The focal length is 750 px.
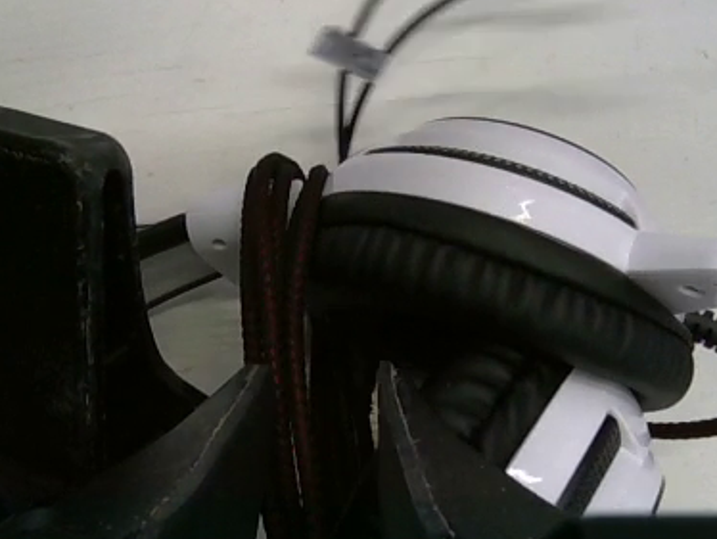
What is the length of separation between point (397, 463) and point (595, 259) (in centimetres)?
7.4

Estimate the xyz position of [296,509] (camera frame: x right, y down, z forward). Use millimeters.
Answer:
(-13, 49, 152)

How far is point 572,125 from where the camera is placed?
26.6cm

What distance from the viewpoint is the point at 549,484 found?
142 mm

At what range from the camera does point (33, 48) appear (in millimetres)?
265

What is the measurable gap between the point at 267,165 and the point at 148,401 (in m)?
0.07

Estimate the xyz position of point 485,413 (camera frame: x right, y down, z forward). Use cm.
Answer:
(2.5, 2.9, 14.8)

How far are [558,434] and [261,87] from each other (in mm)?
168

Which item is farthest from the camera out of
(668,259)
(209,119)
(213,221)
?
(209,119)

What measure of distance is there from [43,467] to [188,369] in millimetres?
125

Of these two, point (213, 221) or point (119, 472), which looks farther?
point (213, 221)

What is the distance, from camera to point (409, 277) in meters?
0.16

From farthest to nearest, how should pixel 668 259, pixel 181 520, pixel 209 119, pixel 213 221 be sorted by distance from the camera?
pixel 209 119, pixel 213 221, pixel 668 259, pixel 181 520

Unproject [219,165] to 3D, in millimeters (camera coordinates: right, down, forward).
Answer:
(-47, -35, 256)

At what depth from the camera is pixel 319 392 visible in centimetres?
16.8

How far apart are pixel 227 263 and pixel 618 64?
16.3 cm

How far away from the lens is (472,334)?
0.519 feet

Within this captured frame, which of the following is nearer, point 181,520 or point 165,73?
point 181,520

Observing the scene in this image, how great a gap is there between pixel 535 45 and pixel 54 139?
21.4 cm

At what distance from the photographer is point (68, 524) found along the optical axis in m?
0.07

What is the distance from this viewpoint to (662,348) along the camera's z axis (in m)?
0.16

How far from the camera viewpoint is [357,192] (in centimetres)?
17.0

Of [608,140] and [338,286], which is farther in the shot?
[608,140]
